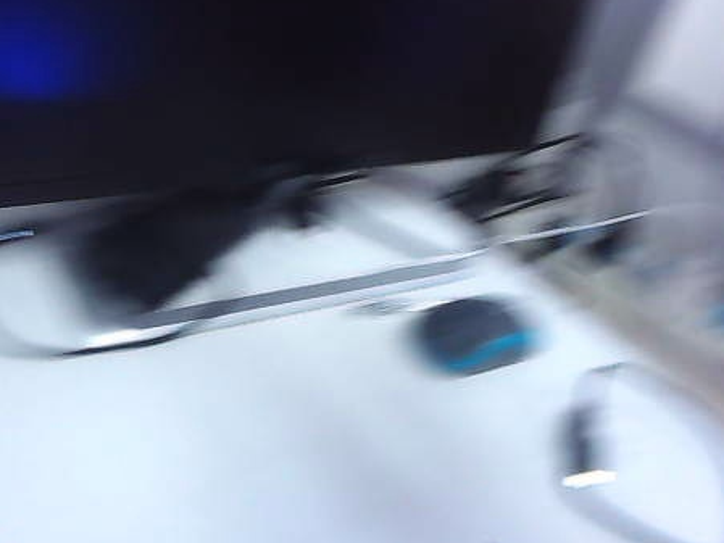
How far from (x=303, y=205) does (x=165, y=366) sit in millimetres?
227

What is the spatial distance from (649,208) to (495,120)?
27.4 cm

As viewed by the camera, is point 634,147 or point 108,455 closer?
point 108,455

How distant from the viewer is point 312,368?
488mm

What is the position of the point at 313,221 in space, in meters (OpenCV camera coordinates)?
(-0.042, -0.043, 0.631)

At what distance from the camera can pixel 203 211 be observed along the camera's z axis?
56.5 centimetres

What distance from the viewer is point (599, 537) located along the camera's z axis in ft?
1.398

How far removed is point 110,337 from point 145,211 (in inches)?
4.58

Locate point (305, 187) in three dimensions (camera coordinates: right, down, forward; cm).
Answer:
(-5.1, -7.5, 65.2)

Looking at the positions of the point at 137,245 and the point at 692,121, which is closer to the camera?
the point at 137,245

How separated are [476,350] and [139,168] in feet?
0.832

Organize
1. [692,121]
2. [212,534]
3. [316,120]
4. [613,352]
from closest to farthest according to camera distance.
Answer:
[212,534] < [316,120] < [613,352] < [692,121]

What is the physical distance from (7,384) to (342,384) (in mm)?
205

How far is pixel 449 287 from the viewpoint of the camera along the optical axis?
0.602 metres

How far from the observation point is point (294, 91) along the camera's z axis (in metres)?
0.481

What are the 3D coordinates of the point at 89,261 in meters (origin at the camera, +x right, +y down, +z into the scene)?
(-0.189, -0.007, 0.499)

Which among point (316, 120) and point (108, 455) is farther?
point (316, 120)

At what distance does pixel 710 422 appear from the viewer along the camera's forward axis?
0.533 metres

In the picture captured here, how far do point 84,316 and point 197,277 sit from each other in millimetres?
86

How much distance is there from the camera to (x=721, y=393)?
604 mm

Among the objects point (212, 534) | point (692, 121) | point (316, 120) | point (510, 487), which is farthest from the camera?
point (692, 121)

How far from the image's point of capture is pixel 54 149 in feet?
1.359

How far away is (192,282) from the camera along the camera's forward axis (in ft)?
1.722
